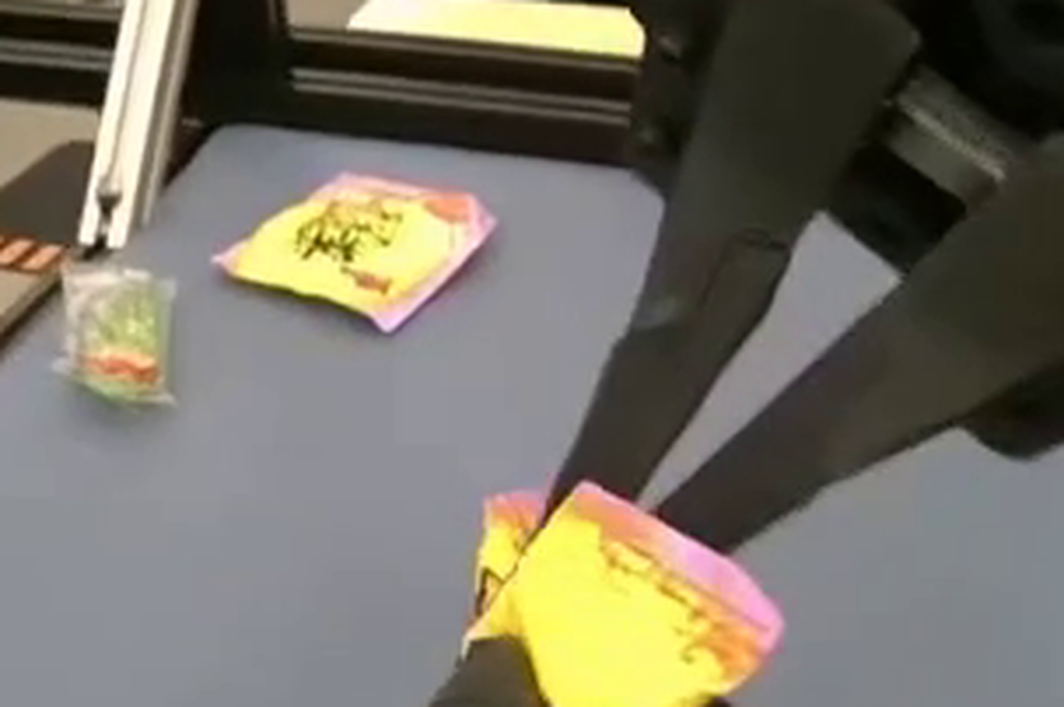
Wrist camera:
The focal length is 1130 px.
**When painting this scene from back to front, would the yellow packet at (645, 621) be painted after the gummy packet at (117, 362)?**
yes

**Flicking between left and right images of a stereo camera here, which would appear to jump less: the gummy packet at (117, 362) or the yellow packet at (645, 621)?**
the gummy packet

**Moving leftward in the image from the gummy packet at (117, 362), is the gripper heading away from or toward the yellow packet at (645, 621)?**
away from

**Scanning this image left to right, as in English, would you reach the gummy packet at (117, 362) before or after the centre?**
before

